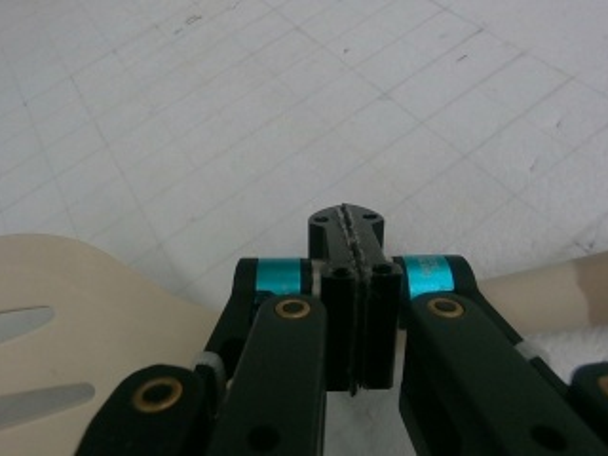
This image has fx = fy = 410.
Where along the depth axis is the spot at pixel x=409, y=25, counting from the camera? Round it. Estimated at 7 in.
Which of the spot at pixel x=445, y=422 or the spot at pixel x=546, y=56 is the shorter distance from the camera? That would be the spot at pixel x=445, y=422.
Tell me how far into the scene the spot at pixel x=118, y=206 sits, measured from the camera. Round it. I'd estimate 6 in.
